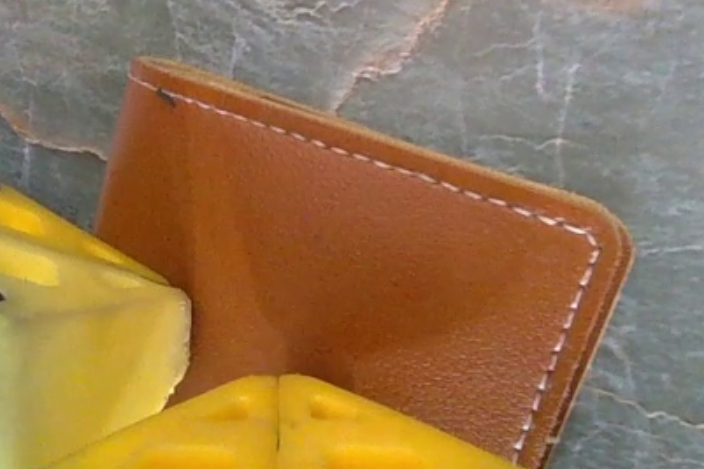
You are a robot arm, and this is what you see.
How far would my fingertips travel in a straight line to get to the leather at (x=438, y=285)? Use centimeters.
About 2.7 centimeters.
